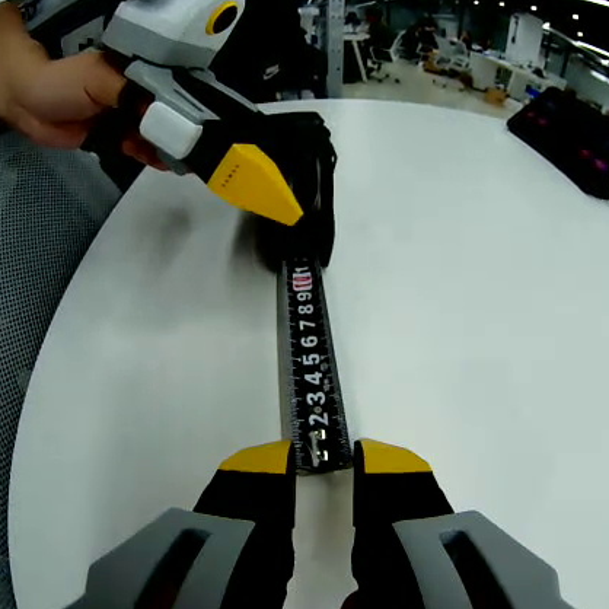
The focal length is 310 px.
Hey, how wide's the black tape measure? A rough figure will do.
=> 25 mm
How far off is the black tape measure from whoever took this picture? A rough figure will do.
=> 117 mm
